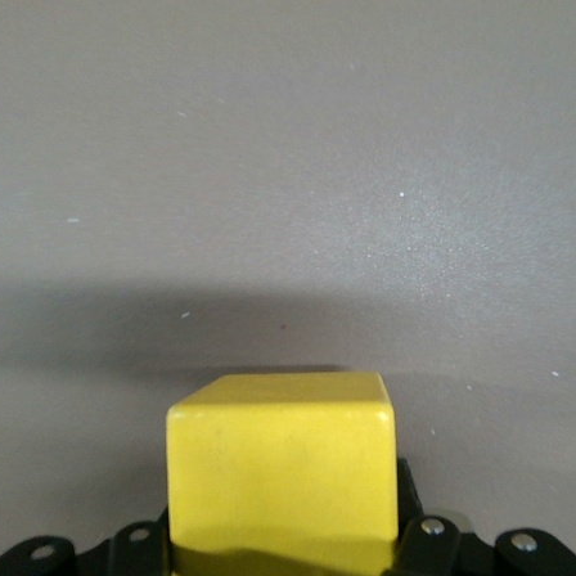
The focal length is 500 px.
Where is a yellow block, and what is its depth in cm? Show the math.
Location: (284, 459)
Opposite edges: (169, 495), (396, 495)
Apparent size = 396 - 169 = 227 px
Real size ≈ 5.0 cm
Distance = focal length * real size / apparent size = 500 * 5.0 / 227 = 11.0 cm
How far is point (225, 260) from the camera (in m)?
0.173
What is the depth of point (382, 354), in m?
0.176
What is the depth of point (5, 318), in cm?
17.3
